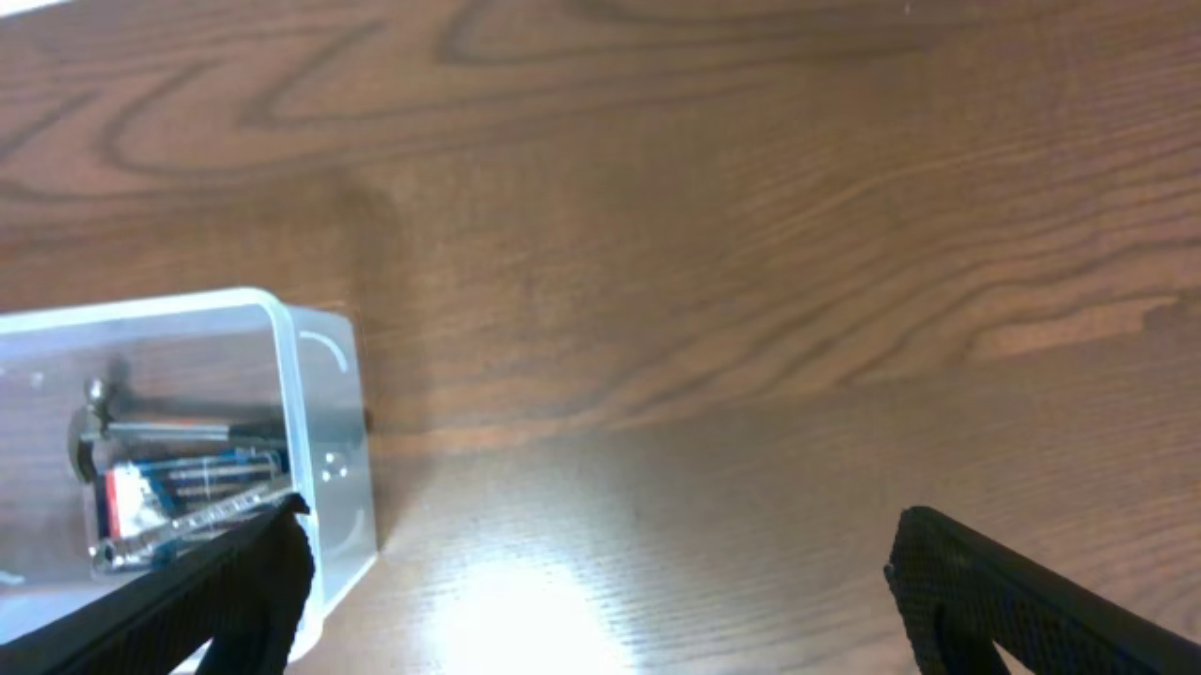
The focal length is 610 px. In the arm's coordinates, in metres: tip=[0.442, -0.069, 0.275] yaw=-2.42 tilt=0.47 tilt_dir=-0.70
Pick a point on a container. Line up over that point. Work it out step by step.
Container: pixel (214, 355)
Where the gripper would land: (630, 406)
Gap right in the image ≈ -0.277 m
Gap up in the image ≈ 0.030 m
Image right, in the arm's axes = (cos(yaw), sin(yaw)) = (cos(-2.42), sin(-2.42)) = (-0.751, -0.661)
Image up, in the arm's axes = (-sin(yaw), cos(yaw)) = (0.661, -0.751)
Move = gap right × image right + gap up × image up = -0.277 × (-0.751, -0.661) + 0.030 × (0.661, -0.751) = (0.228, 0.161) m
New position = tip + move = (0.442, -0.069) + (0.228, 0.161) = (0.670, 0.092) m
Distance to move = √(0.228² + 0.161²) = 0.279 m
Lined up to begin with (within 0.02 m)? 0.279 ≥ 0.02, so no
